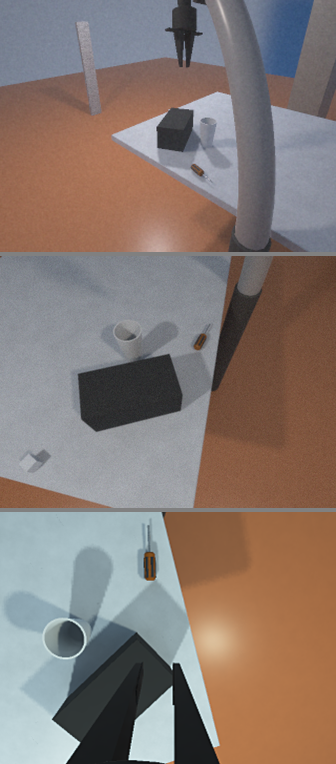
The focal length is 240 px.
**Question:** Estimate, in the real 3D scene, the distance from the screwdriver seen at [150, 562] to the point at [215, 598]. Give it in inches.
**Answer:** Approximately 32.3 inches.

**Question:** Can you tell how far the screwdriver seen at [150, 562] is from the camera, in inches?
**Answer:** Approximately 18.8 inches.

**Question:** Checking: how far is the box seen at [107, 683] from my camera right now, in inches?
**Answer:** Approximately 16.7 inches.

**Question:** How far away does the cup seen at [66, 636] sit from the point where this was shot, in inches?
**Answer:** Approximately 18.7 inches.

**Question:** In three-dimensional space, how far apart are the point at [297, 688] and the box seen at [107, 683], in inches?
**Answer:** Approximately 51.9 inches.

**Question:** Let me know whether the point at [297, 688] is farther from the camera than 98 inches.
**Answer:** Nope.

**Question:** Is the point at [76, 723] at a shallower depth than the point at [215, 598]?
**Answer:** Yep.

